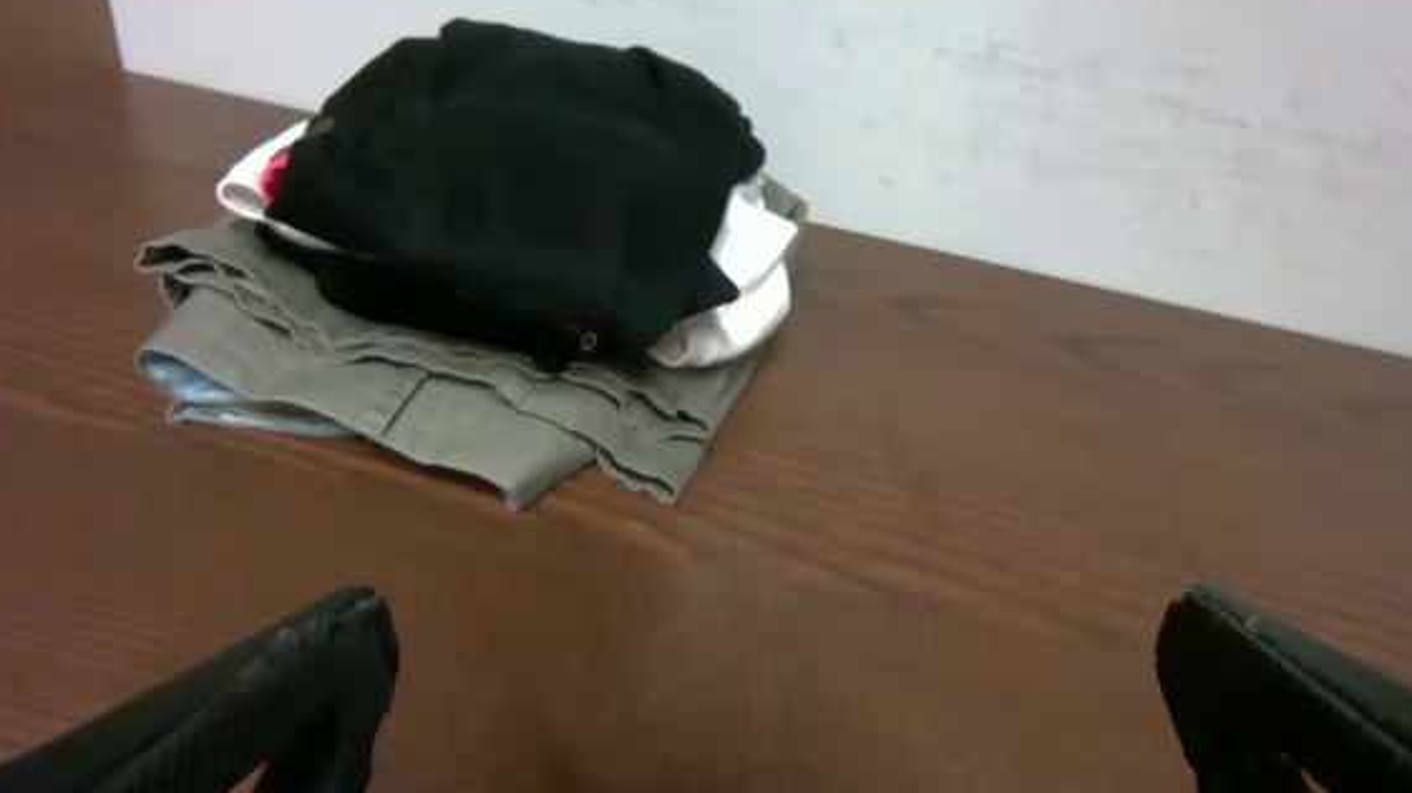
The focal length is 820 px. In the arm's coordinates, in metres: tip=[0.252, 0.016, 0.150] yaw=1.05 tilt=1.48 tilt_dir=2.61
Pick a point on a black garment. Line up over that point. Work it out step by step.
Black garment: at (517, 164)
Where the gripper would land: below the picture
Offset right in the picture ~ -0.094 m
Offset up in the picture ~ 0.228 m
Picture right, in the arm's axes = (cos(yaw), sin(yaw)) = (cos(1.05), sin(1.05)) = (0.498, 0.867)
Picture up, in the arm's axes = (-sin(yaw), cos(yaw)) = (-0.867, 0.498)
Move = offset right * picture right + offset up * picture up = -0.094 * (0.498, 0.867) + 0.228 * (-0.867, 0.498) = (-0.244, 0.032) m
Goal = tip + move = (0.252, 0.016) + (-0.244, 0.032) = (0.008, 0.048) m
Distance to move = sqrt((-0.244)**2 + 0.032**2) = 0.246 m
Lined up before the move (within 0.02 m)? 0.246 >= 0.02, so no
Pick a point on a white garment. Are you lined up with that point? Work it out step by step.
White garment: at (723, 331)
Where the gripper would land: below the picture
Offset right in the picture ~ -0.006 m
Offset up in the picture ~ 0.257 m
Picture right, in the arm's axes = (cos(yaw), sin(yaw)) = (cos(1.05), sin(1.05)) = (0.498, 0.867)
Picture up, in the arm's axes = (-sin(yaw), cos(yaw)) = (-0.867, 0.498)
Move = offset right * picture right + offset up * picture up = -0.006 * (0.498, 0.867) + 0.257 * (-0.867, 0.498) = (-0.226, 0.123) m
Goal = tip + move = (0.252, 0.016) + (-0.226, 0.123) = (0.026, 0.139) m
Distance to move = sqrt((-0.226)**2 + 0.123**2) = 0.257 m
Lined up (within 0.02 m)? 0.257 >= 0.02, so no
